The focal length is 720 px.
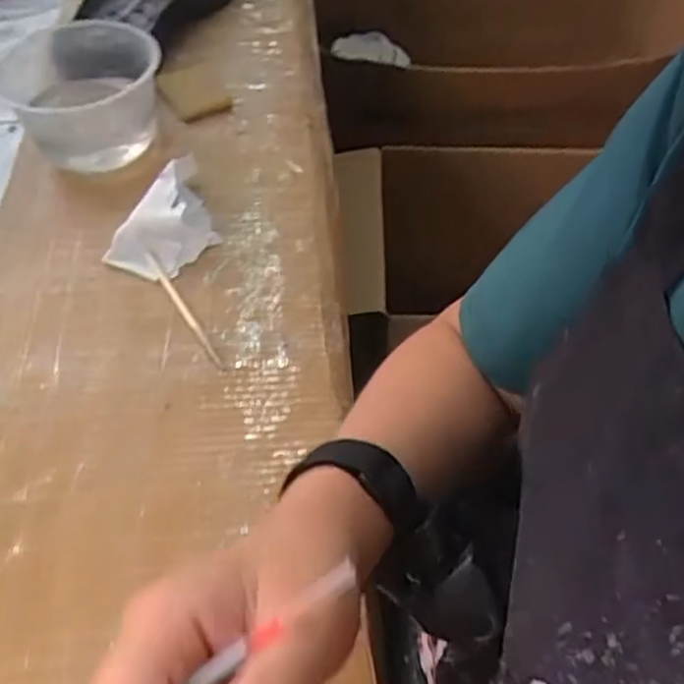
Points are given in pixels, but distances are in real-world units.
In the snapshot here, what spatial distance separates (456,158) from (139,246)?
0.662m

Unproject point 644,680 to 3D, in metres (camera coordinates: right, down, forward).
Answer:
(0.088, 0.099, 0.210)

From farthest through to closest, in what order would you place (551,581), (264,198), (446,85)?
(446,85)
(264,198)
(551,581)

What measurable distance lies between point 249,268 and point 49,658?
0.957ft

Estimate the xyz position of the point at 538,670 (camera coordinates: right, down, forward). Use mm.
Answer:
(64, 108, 236)

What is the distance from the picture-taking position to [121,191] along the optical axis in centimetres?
61.3

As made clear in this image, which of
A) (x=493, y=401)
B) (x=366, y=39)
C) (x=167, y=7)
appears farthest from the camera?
(x=366, y=39)

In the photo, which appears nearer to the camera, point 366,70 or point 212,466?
point 212,466

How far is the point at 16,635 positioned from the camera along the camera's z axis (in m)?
0.375

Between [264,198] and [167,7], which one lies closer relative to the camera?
[264,198]

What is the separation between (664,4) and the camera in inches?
54.71

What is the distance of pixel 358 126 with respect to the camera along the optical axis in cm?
116.3

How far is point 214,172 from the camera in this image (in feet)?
1.951

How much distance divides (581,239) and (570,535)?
0.127 m

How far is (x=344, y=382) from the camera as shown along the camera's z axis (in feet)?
1.600

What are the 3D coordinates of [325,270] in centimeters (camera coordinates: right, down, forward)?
(-1.3, -5.5, 55.5)

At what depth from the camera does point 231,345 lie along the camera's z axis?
493 mm

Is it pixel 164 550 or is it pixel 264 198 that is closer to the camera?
pixel 164 550

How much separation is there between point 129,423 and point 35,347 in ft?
0.311

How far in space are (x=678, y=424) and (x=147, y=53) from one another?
544 millimetres

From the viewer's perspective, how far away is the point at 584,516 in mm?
230

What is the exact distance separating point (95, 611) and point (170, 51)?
52.0 cm

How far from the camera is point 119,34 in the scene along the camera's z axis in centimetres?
60.8
